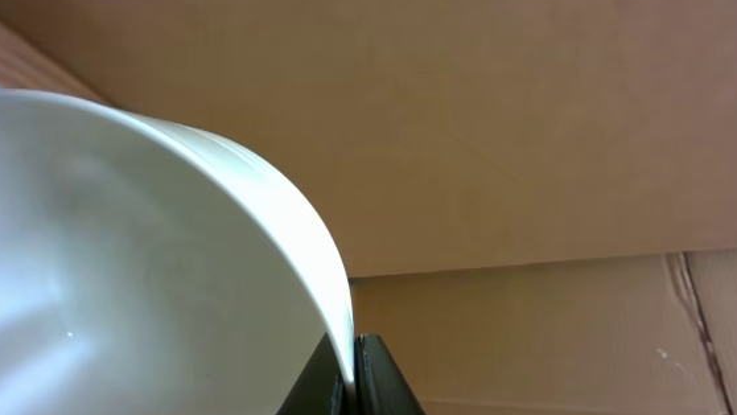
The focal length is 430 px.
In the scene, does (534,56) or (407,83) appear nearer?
(534,56)

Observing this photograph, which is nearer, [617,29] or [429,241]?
[617,29]

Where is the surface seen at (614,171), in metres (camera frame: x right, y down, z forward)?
(0.211, -0.031, 0.373)

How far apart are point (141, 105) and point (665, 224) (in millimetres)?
514

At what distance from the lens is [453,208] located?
0.46 meters

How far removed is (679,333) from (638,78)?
0.42 meters

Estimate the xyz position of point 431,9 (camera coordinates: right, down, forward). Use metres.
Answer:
(0.033, -0.106, 0.228)

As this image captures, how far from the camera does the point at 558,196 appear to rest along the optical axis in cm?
42.3

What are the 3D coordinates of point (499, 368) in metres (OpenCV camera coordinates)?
(0.178, 0.218, 0.595)

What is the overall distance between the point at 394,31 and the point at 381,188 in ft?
0.64

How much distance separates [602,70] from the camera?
265 mm

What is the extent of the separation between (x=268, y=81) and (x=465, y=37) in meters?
0.13

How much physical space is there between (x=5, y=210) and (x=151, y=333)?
0.06 meters

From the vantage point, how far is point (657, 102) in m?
0.29

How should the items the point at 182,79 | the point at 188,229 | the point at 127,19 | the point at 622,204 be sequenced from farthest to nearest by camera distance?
the point at 622,204 > the point at 182,79 > the point at 127,19 > the point at 188,229

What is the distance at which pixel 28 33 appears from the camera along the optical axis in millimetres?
242

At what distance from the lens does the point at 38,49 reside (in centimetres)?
24.9

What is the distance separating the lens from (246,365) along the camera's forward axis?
0.456ft

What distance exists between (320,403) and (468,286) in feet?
2.01

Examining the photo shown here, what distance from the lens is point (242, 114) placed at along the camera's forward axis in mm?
313

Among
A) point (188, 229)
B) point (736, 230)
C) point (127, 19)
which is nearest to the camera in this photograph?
point (188, 229)

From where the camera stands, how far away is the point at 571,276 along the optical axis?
607 millimetres

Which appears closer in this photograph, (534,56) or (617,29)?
(617,29)
